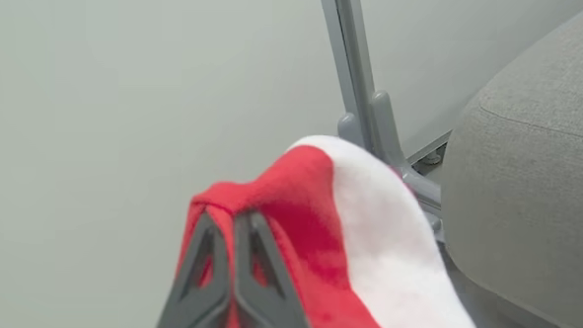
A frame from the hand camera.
Operator: How far away does the spot at (266, 125) sit from the point where this was shot?
Robot: ~27.8 in
Operator: Is the spot at (76, 129) nearer the camera than the spot at (141, 222) is? Answer yes or no.
Robot: yes
Operator: From the camera's point of view, which is nearer: the spot at (327, 12) or the spot at (488, 288)?
Robot: the spot at (488, 288)
Operator: Let me know the depth of the spot at (150, 154).
Robot: ~23.7 in
Operator: Give an estimate of the distance between the spot at (141, 222) and the spot at (266, 125).
Robot: ~8.9 in
Operator: What's the distance to the spot at (100, 292) from the camera position?
Robot: ~23.7 in
